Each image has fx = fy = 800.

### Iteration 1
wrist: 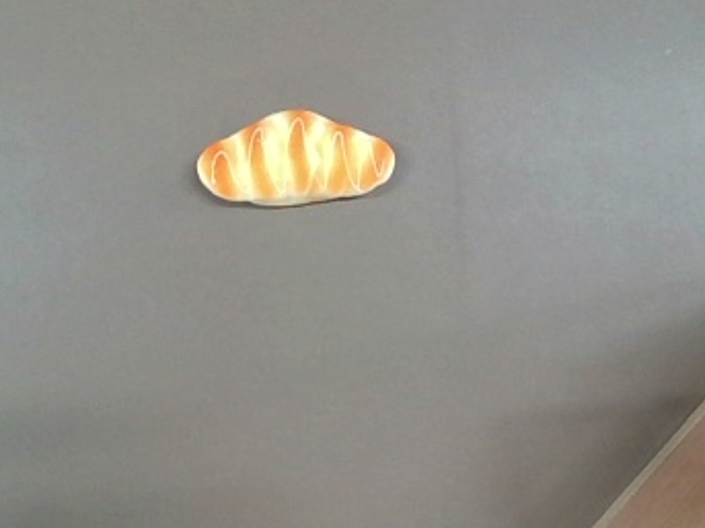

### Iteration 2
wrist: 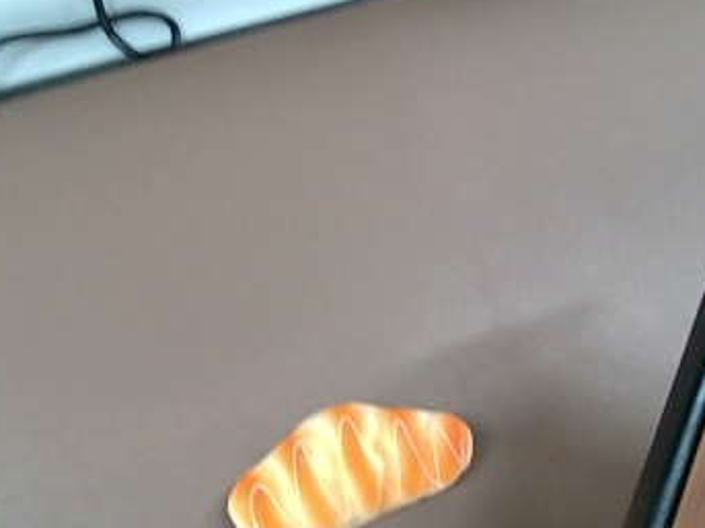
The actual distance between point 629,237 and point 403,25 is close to 19.8 cm.
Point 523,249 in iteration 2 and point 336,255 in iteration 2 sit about 11.3 cm from each other.
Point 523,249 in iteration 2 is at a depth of 48.3 cm.
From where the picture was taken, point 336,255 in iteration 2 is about 47.5 cm away.
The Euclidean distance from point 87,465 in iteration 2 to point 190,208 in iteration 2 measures 15.9 cm.
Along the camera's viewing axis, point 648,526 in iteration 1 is 51.5 cm out.
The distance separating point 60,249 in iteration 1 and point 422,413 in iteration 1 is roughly 28.4 cm.
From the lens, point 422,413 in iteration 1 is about 57.2 cm away.
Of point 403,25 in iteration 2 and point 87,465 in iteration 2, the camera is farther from point 403,25 in iteration 2.
